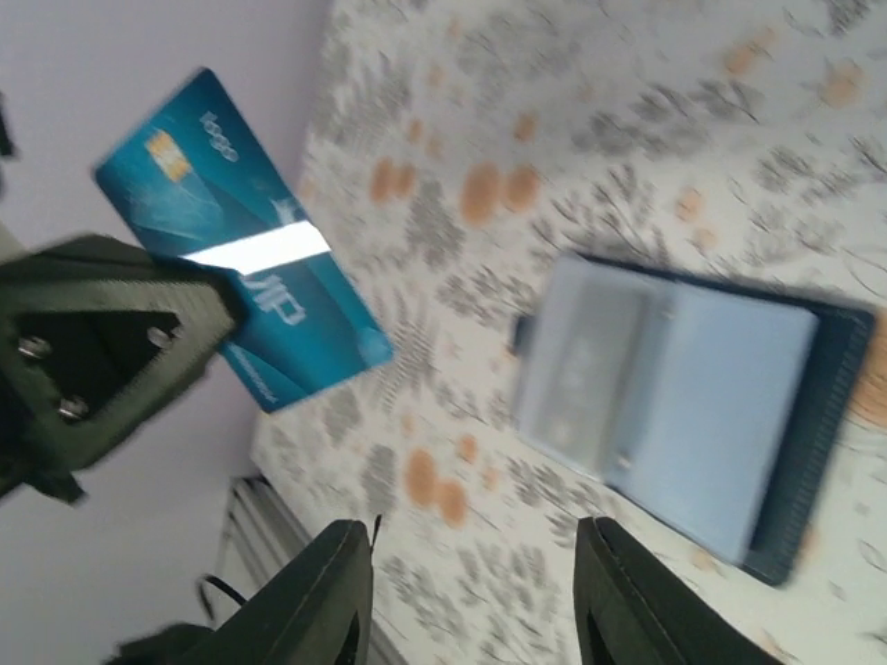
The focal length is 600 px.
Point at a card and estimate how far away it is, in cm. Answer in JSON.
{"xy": [190, 180], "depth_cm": 15.6}
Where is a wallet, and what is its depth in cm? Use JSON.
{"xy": [688, 377], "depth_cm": 24.2}
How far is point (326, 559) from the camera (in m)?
0.077
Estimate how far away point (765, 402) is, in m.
0.218
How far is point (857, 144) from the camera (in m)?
0.210
